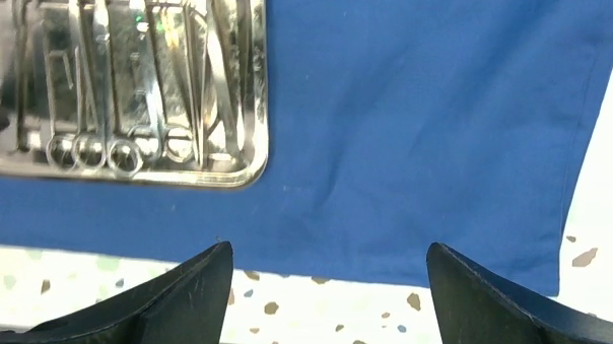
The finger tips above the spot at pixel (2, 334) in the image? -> yes
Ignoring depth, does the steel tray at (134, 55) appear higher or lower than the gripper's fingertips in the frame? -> higher
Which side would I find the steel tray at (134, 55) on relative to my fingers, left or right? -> left
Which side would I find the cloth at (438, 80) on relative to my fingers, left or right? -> right
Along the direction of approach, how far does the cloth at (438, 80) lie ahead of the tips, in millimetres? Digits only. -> 155
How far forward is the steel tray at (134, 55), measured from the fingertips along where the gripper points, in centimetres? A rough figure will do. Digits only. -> 18
